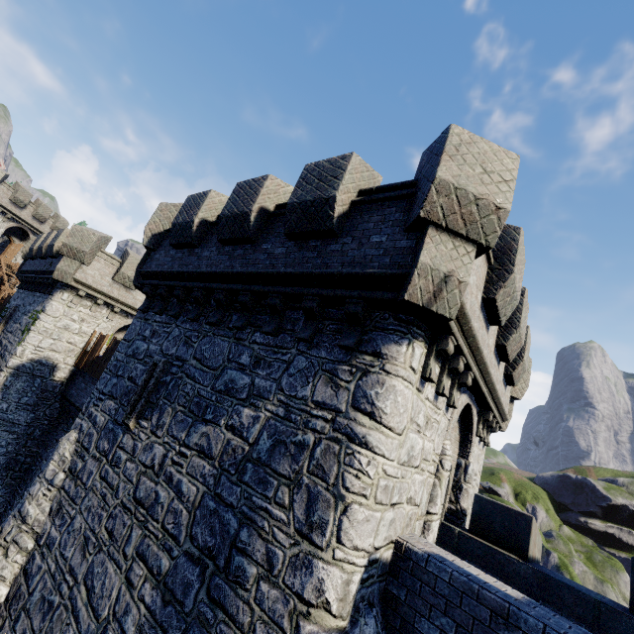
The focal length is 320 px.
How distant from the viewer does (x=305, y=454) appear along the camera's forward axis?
518 centimetres

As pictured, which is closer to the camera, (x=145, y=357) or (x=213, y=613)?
(x=213, y=613)

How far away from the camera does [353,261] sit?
19.3ft

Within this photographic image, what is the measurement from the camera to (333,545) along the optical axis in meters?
4.38

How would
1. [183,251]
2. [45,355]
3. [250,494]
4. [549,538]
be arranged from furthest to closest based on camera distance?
[549,538]
[45,355]
[183,251]
[250,494]

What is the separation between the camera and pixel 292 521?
479 centimetres

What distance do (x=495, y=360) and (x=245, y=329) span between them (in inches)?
270

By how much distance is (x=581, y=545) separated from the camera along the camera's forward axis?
50.8 m

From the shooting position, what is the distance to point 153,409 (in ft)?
25.9

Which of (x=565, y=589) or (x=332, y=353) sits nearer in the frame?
(x=332, y=353)

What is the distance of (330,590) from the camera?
4195 millimetres

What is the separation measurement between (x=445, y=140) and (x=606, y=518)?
78.1 meters

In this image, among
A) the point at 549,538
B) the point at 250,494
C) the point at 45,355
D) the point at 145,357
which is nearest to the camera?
the point at 250,494

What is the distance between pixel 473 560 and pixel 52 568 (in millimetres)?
9841

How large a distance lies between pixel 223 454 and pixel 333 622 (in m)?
3.12

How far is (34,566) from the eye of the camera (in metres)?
7.61

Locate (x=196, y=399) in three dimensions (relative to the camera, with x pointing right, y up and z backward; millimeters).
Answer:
(-2735, -1880, -7203)

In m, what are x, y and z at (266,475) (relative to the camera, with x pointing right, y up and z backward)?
(-0.85, -2.70, -5.38)

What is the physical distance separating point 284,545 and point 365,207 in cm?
600

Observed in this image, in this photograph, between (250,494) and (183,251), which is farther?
(183,251)

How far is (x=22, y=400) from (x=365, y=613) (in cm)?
1987

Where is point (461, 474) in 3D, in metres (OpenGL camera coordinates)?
(4.24, -4.62, -9.33)

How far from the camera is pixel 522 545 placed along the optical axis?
7.44 m
